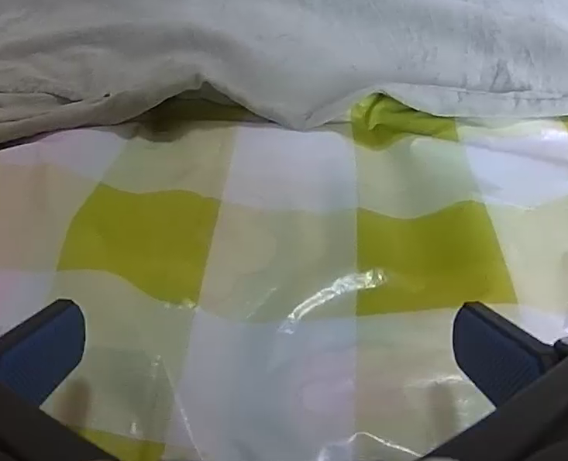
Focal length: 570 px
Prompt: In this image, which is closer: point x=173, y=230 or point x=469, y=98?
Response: point x=173, y=230

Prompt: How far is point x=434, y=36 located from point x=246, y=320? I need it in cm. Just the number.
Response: 20.5

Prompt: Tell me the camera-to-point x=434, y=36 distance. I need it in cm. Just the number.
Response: 30.4

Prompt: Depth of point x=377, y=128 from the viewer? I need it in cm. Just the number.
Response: 26.6

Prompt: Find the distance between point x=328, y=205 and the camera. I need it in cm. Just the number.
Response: 23.0

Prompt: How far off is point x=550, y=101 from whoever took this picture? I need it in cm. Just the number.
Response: 26.2

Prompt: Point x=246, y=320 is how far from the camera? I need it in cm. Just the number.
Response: 18.9

